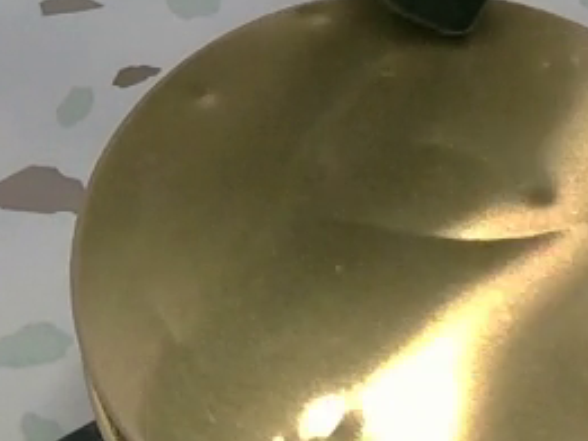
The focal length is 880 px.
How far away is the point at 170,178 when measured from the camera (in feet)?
0.35

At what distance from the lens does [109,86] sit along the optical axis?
0.674 feet

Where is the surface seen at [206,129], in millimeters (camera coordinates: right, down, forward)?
(-10, -11, 110)

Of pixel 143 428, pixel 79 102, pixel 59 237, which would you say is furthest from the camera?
pixel 79 102

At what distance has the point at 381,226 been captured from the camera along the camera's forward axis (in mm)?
99

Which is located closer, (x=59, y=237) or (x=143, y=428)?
(x=143, y=428)

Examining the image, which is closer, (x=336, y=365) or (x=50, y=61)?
(x=336, y=365)

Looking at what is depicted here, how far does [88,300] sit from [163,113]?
0.03m

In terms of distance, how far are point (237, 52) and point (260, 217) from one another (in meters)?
0.03

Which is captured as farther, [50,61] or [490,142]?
[50,61]

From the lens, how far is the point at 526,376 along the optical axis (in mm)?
87

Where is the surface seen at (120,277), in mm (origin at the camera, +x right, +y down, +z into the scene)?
(-18, 6, 99)

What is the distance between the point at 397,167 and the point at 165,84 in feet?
0.10

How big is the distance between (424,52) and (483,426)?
0.05m

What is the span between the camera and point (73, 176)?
19.1cm

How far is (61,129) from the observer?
0.652 ft

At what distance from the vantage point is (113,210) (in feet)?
0.34

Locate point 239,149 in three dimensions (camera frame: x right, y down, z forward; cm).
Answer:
(-0.6, -0.8, 10.8)

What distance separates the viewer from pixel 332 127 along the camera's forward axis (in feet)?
0.36

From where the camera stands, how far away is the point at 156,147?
0.11m

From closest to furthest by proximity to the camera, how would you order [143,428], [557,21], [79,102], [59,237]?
1. [143,428]
2. [557,21]
3. [59,237]
4. [79,102]

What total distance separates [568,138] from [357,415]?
0.145 ft

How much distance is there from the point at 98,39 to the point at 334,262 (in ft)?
0.44
